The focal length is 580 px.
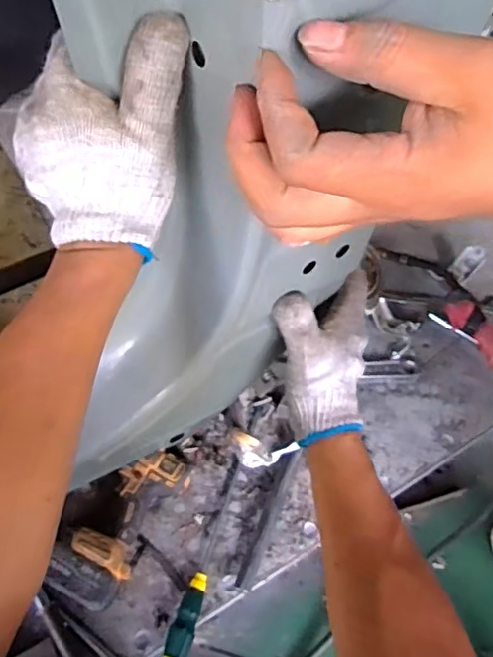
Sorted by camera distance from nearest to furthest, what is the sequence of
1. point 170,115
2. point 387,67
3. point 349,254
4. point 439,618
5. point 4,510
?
1. point 387,67
2. point 4,510
3. point 170,115
4. point 439,618
5. point 349,254

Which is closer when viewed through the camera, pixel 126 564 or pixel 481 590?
pixel 126 564

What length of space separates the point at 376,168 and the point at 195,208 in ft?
0.55

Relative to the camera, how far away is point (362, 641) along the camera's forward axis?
0.39m

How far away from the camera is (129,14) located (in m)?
0.28

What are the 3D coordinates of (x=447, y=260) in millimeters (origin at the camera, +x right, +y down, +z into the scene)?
(415, -140, 1213)

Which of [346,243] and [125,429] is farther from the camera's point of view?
[125,429]

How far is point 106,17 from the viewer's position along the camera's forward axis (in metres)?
0.28

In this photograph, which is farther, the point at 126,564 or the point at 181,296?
the point at 126,564

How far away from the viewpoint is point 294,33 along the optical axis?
244 mm

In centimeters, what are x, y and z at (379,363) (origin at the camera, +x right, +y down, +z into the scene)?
(24.8, 6.6, 109.3)

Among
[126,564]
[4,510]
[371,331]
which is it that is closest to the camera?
[4,510]

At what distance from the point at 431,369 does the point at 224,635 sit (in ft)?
2.61

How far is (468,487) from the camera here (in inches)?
60.77

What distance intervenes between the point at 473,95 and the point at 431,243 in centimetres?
109.3

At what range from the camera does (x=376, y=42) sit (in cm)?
23.0

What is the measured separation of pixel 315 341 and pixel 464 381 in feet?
2.43

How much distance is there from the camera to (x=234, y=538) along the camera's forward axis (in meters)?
0.91

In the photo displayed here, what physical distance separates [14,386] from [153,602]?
26.50 inches

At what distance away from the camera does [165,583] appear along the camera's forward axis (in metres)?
0.87

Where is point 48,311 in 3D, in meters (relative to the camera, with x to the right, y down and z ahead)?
(-0.107, -0.009, 0.312)

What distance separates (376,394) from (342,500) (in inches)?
25.06

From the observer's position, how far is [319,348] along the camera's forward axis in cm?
44.7
